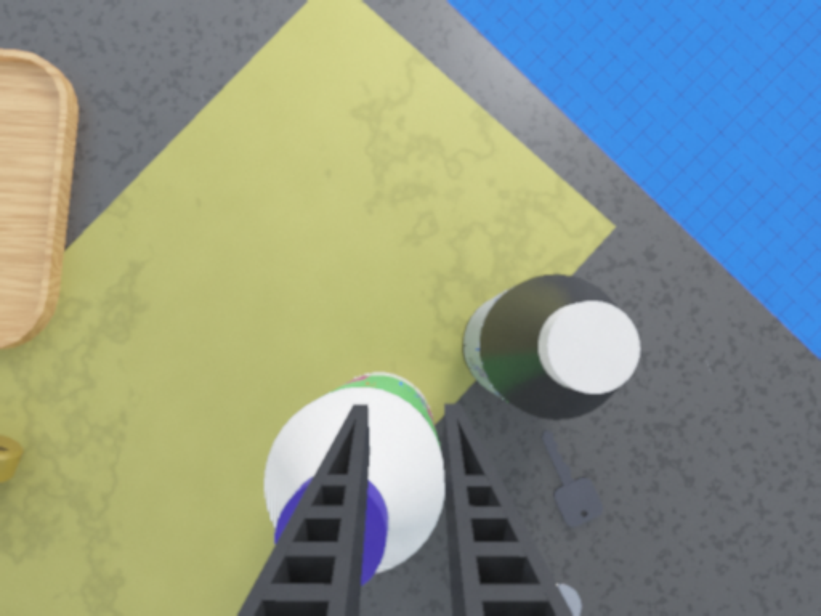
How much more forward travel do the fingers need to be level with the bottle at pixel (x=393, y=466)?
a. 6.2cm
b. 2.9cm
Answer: b. 2.9cm
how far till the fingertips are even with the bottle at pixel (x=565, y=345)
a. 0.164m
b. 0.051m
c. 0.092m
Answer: b. 0.051m
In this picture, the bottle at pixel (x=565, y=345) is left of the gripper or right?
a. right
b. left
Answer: a. right
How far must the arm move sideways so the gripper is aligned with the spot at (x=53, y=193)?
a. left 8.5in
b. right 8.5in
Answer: a. left 8.5in
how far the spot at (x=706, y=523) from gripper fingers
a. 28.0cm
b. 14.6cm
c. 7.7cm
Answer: a. 28.0cm
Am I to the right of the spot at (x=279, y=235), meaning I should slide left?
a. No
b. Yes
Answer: b. Yes
